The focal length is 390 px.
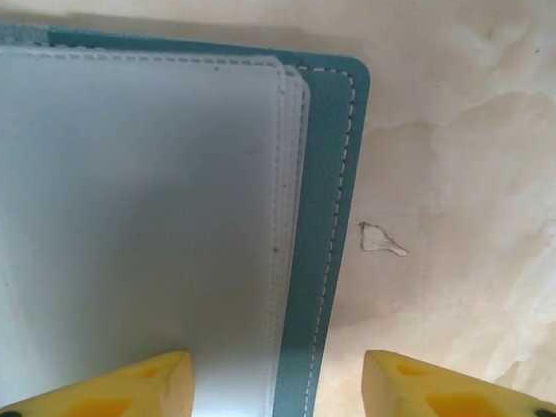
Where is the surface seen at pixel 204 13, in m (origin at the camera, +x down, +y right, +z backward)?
(-0.037, -0.014, -0.075)

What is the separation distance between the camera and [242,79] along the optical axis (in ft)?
0.253

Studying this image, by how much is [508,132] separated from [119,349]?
10.9 centimetres

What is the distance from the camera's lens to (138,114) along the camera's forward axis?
0.074m

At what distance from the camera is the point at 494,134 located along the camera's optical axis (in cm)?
9.9

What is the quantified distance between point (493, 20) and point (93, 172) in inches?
3.65

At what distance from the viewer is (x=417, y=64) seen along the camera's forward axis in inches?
3.49

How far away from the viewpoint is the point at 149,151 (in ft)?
0.251

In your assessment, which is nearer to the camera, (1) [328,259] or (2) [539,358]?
(1) [328,259]

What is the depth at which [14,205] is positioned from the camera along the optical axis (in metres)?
0.074

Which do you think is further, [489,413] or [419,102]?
[419,102]

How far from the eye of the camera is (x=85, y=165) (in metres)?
0.074

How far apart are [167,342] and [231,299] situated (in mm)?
18

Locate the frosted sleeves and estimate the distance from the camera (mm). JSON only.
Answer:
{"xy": [126, 227], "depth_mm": 80}

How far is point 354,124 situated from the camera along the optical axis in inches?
3.46

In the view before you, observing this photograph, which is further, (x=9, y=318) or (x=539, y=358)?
(x=539, y=358)

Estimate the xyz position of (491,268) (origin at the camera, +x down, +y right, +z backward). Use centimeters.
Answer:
(1.7, 6.1, -11.2)

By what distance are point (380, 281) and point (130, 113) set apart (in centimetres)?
7.2
